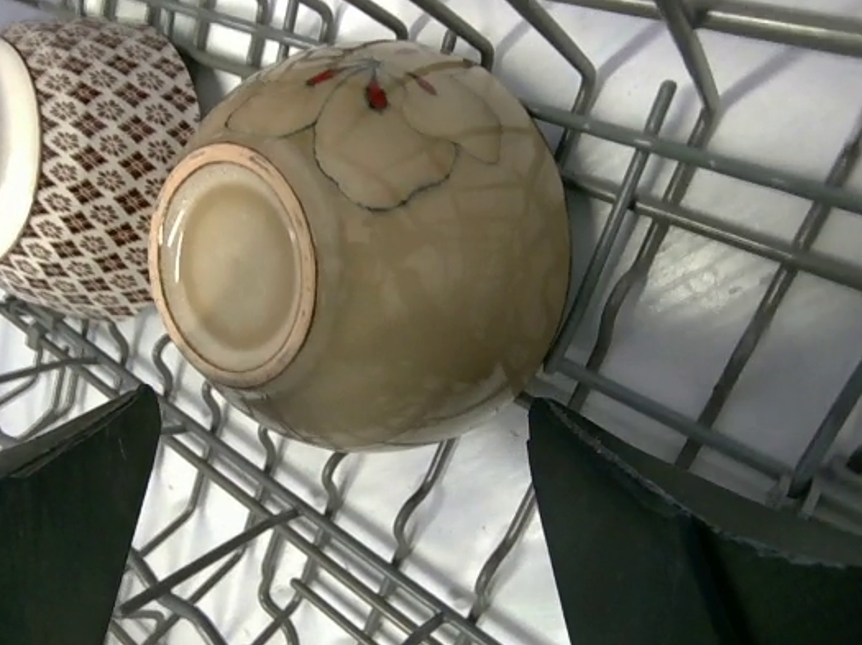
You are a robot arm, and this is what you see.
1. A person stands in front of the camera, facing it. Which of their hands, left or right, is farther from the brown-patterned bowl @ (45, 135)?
left
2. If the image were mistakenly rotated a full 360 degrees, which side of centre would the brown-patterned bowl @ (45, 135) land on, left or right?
left
